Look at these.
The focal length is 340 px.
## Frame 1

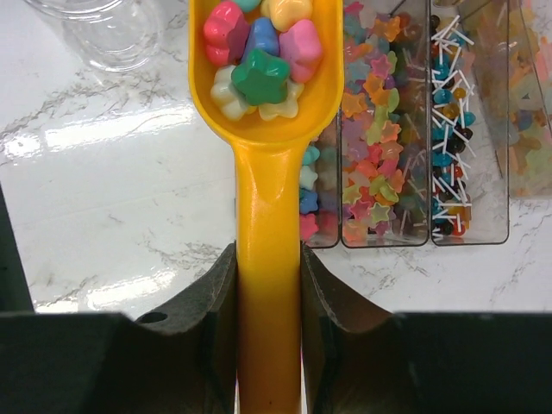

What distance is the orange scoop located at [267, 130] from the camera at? Looks like 119 mm.
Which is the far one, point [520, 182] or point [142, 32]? Point [520, 182] is the farther one.
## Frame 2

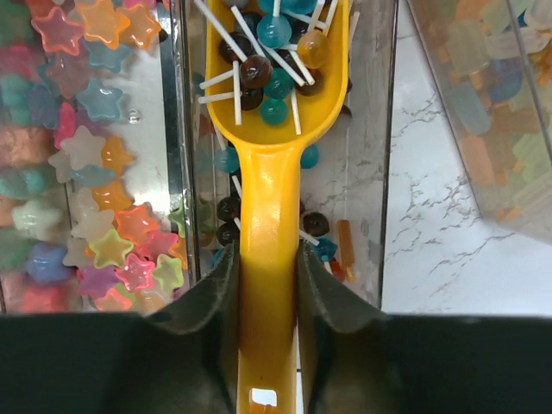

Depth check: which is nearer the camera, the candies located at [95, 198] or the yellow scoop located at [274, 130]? Should be the yellow scoop.
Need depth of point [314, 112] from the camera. Depth: 139 mm.
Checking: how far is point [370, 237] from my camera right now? Somewhere near 197 mm.
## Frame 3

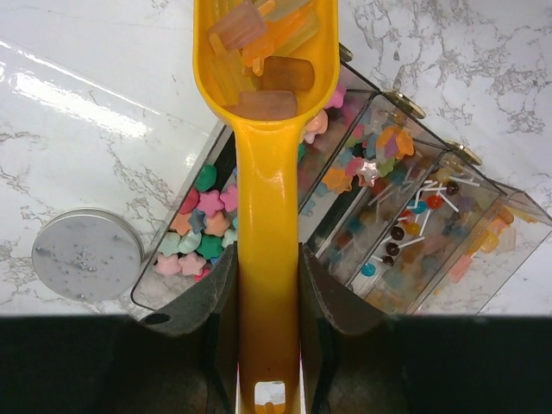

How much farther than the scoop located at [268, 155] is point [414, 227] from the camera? 226 mm behind.
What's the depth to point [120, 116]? About 260 mm.
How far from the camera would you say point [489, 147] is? It's roughly 351 mm from the lens.
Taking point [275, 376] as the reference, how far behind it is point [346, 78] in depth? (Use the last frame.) I'd say 137 mm.
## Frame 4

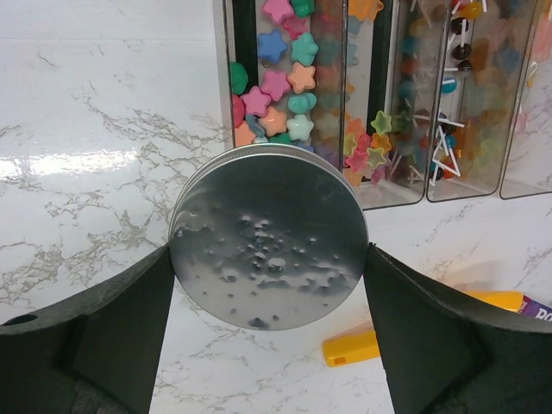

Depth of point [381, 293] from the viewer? That's 123 mm.
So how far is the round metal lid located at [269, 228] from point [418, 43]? I'd say 250 mm.
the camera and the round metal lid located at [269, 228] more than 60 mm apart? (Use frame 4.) yes
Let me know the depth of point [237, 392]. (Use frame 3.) Maybe 110 mm.
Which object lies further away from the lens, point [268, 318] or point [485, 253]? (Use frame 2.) point [485, 253]
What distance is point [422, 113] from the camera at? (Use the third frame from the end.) It's roughly 185 mm from the lens.
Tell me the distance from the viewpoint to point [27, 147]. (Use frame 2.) 162 mm.
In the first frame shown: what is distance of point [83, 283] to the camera That's 284 mm.
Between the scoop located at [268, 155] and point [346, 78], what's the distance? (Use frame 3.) I'd say 164 mm.
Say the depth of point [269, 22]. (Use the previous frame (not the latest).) About 146 mm from the camera.
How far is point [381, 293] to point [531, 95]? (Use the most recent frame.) roughly 364 mm
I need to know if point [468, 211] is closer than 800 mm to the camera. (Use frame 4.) yes
